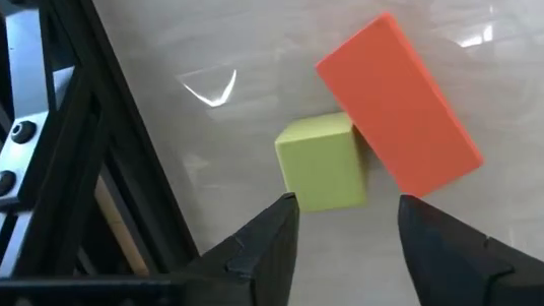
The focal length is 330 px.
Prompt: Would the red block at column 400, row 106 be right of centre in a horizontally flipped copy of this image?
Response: no

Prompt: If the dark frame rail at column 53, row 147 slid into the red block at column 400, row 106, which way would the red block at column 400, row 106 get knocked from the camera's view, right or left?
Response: right

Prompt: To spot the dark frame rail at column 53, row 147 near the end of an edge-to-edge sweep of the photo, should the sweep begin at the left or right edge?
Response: right

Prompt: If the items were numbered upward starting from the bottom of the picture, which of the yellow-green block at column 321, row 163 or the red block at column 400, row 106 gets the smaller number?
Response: the yellow-green block

